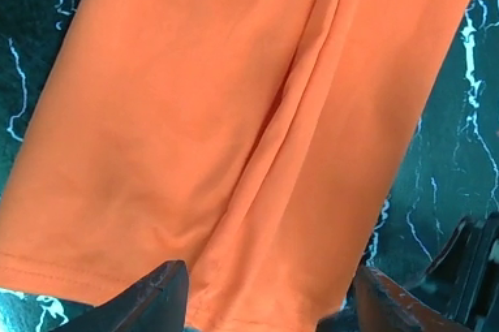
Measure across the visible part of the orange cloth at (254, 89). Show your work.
Actual span ≈ 20.7 cm
Edges: (76, 14), (404, 152)
Apparent span = √((404 − 76)² + (152 − 14)²) = 356 px
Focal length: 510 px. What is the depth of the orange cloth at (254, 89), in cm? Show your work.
Depth = focal length × actual span ÷ apparent span = 510 × 20.7 ÷ 356 = 29.7 cm
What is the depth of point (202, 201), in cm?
28.5
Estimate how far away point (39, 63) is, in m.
0.24
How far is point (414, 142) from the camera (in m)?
0.34
